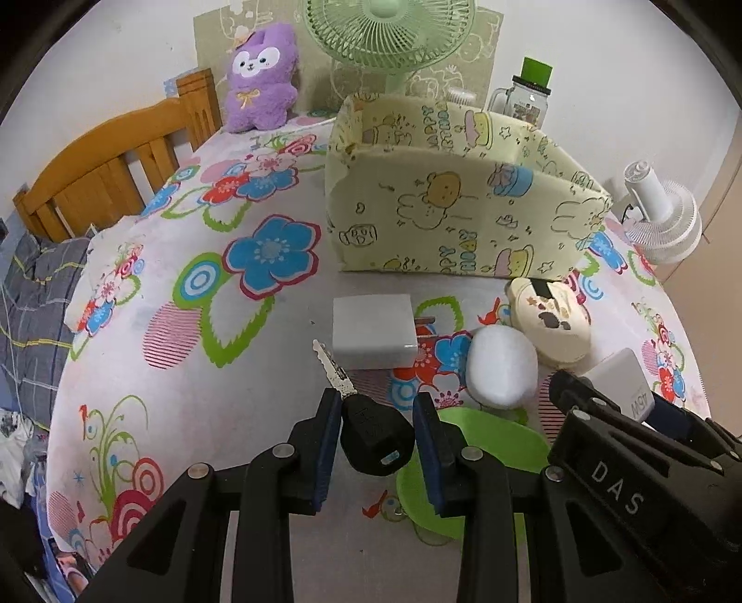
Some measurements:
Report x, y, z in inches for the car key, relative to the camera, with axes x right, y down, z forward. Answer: (0.0, 1.7, 4.0)
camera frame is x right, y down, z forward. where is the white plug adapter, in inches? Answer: (-0.1, 0.1, 6.0)
